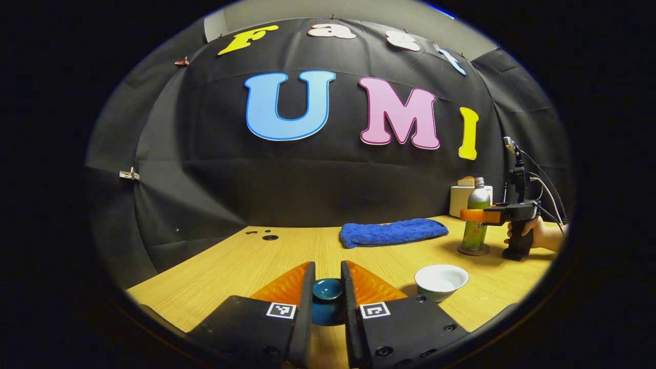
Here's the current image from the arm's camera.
(1) which one is more distant the surface at (x=258, y=249) or the surface at (x=318, y=198)
Reply in plain English.
Solution: the surface at (x=318, y=198)
(2) Give the depth of the worktop at (x=246, y=266) relative to the camera. No need to be exact. Reply in plain English.
Solution: Its depth is about 11 in.
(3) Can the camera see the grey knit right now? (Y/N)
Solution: N
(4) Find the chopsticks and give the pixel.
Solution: I can't find the chopsticks in this picture.
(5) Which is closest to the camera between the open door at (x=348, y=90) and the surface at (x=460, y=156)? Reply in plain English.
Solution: I can't find the open door in this picture.
